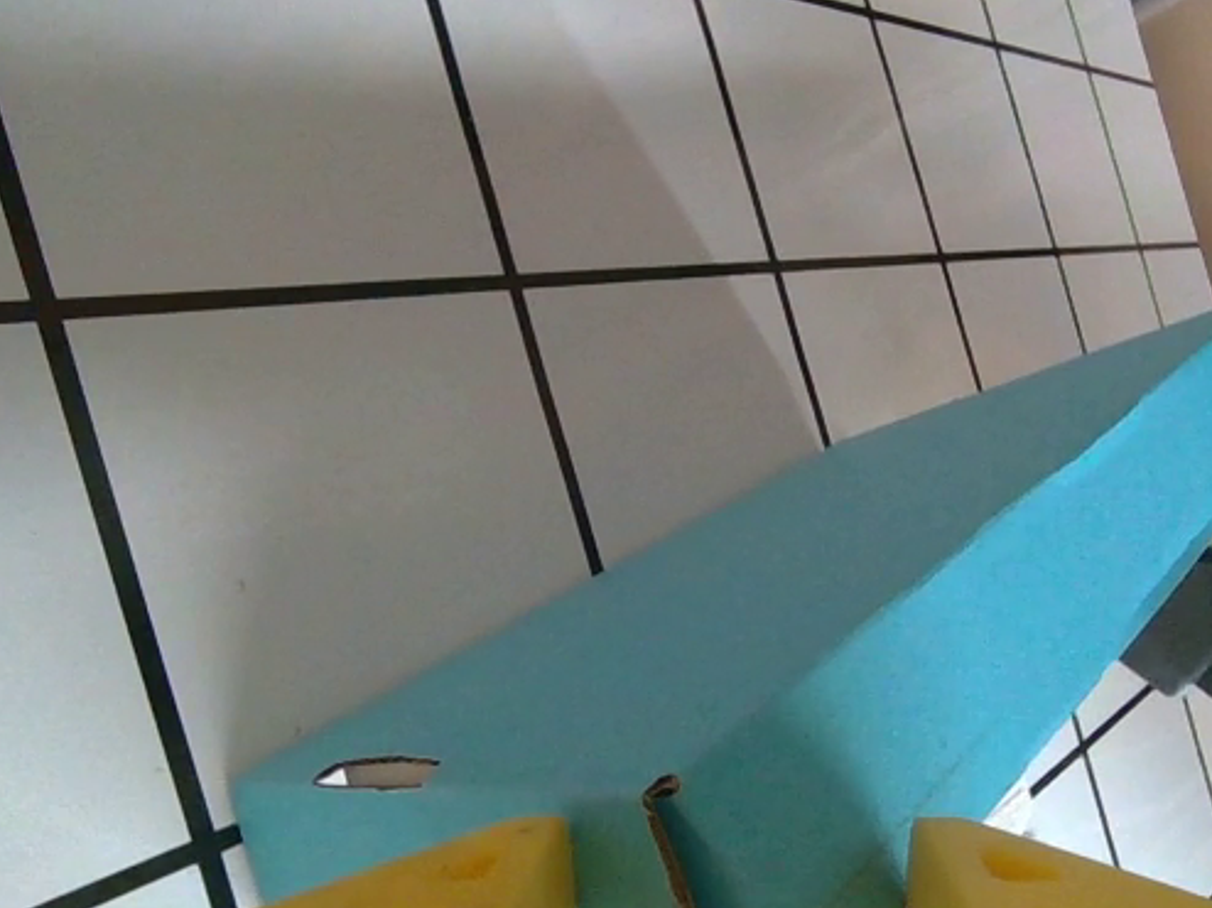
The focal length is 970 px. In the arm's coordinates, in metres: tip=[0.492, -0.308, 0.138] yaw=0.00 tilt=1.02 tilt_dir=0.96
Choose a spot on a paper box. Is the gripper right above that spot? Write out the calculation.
Paper box: at (842, 656)
Spot straight below the gripper: (736, 861)
Error right in the image ≈ 0.013 m
Error up in the image ≈ 0.021 m
Image right, in the arm's axes = (cos(yaw), sin(yaw)) = (cos(0.00), sin(0.00)) = (1.000, 0.000)
Image up, in the arm's axes = (-sin(yaw), cos(yaw)) = (0.000, 1.000)
Move = error right × image right + error up × image up = 0.013 × (1.000, 0.000) + 0.021 × (0.000, 1.000) = (0.013, 0.021) m
Goal = tip + move = (0.492, -0.308) + (0.013, 0.021) = (0.505, -0.287) m
Distance to move = √(0.013² + 0.021²) = 0.025 m
Lined up (within 0.02 m)? 0.025 ≥ 0.02, so no
